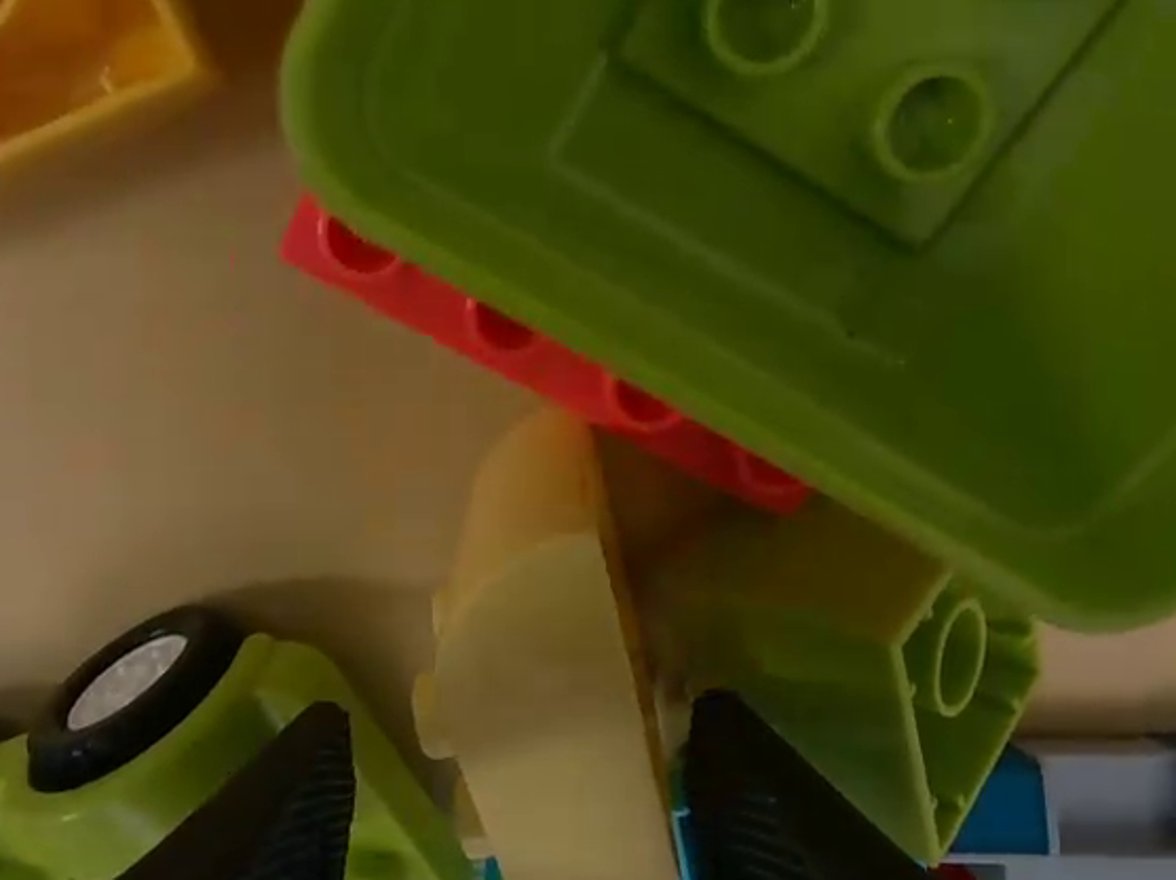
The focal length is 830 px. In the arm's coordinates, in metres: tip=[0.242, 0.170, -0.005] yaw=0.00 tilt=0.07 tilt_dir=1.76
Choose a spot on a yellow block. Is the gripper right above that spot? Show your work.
Yellow block: pixel (554, 756)
Where the gripper would land: (522, 743)
Error right in the image ≈ 0.003 m
Error up in the image ≈ 0.006 m
Image right, in the arm's axes = (cos(yaw), sin(yaw)) = (cos(0.00), sin(0.00)) = (1.000, 0.000)
Image up, in the arm's axes = (-sin(yaw), cos(yaw)) = (0.000, 1.000)
Move = error right × image right + error up × image up = 0.003 × (1.000, 0.000) + 0.006 × (0.000, 1.000) = (0.003, 0.006) m
Goal = tip + move = (0.242, 0.170) + (0.003, 0.006) = (0.245, 0.176) m
Length of the move = √(0.003² + 0.006²) = 0.007 m
Lined up (within 0.02 m)? 0.007 < 0.02, so yes
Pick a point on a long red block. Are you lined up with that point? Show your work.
Long red block: pixel (511, 353)
Where the gripper would land: (522, 743)
Error right in the image ≈ -0.001 m
Error up in the image ≈ 0.045 m
Image right, in the arm's axes = (cos(yaw), sin(yaw)) = (cos(0.00), sin(0.00)) = (1.000, 0.000)
Image up, in the arm's axes = (-sin(yaw), cos(yaw)) = (0.000, 1.000)
Move = error right × image right + error up × image up = -0.001 × (1.000, 0.000) + 0.045 × (0.000, 1.000) = (-0.001, 0.045) m
Goal = tip + move = (0.242, 0.170) + (-0.001, 0.045) = (0.241, 0.215) m
Length of the move = √((-0.001)² + 0.045²) = 0.045 m
Lined up (within 0.02 m)? 0.045 ≥ 0.02, so no
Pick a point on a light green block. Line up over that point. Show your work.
Light green block: pixel (818, 670)
Where the gripper would land: (522, 743)
Error right in the image ≈ 0.030 m
Error up in the image ≈ 0.015 m
Image right, in the arm's axes = (cos(yaw), sin(yaw)) = (cos(0.00), sin(0.00)) = (1.000, 0.000)
Image up, in the arm's axes = (-sin(yaw), cos(yaw)) = (0.000, 1.000)
Move = error right × image right + error up × image up = 0.030 × (1.000, 0.000) + 0.015 × (0.000, 1.000) = (0.030, 0.015) m
Goal = tip + move = (0.242, 0.170) + (0.030, 0.015) = (0.272, 0.185) m
Length of the move = √(0.030² + 0.015²) = 0.034 m
Lined up to begin with (within 0.02 m)? 0.034 ≥ 0.02, so no
